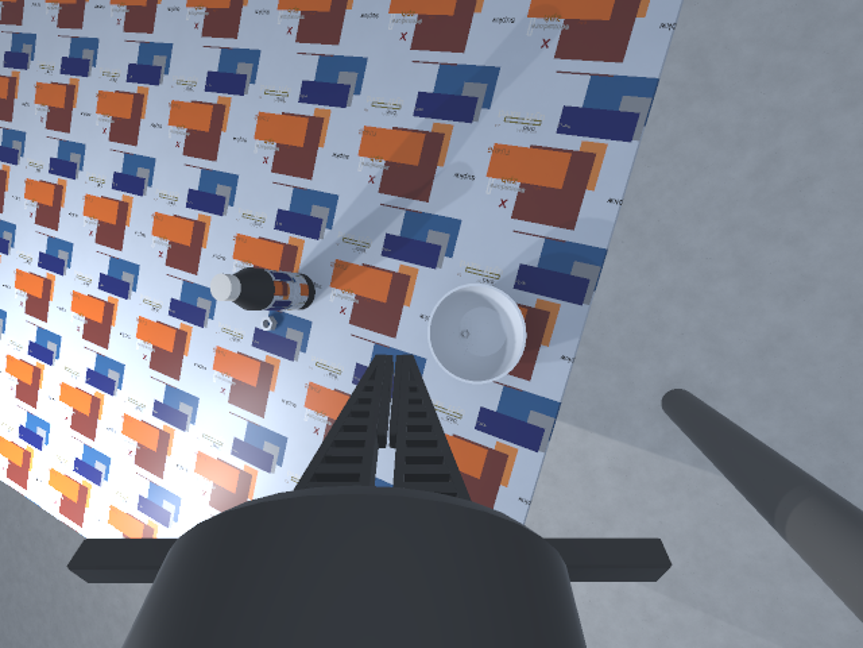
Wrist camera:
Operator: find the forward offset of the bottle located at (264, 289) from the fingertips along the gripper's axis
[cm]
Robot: Around 28 cm
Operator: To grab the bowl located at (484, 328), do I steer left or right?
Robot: Right
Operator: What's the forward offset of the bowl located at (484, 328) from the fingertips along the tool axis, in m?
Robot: Around 0.26 m
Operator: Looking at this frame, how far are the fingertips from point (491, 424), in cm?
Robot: Around 36 cm
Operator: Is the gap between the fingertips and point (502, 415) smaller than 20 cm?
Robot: No
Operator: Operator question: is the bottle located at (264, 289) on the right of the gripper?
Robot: No
